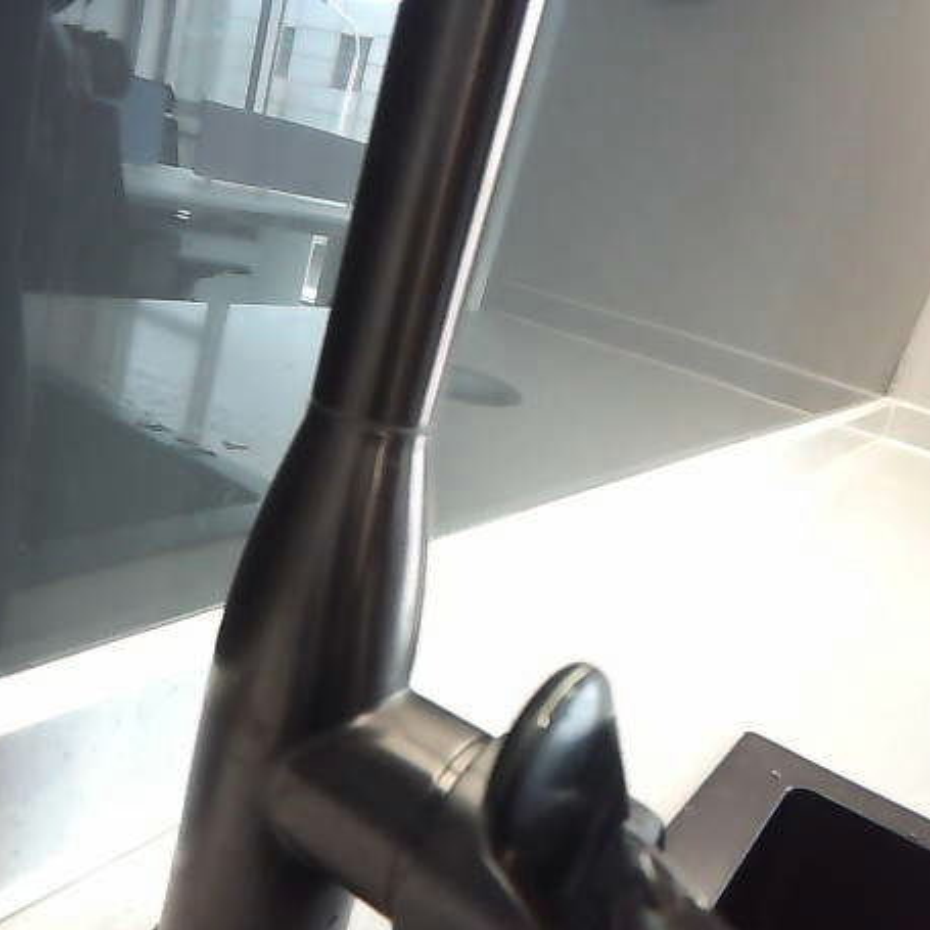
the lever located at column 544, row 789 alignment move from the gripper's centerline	right by 2.8 cm / up by 0.8 cm
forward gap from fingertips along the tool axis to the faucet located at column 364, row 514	8.1 cm
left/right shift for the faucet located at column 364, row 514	right by 1.0 cm
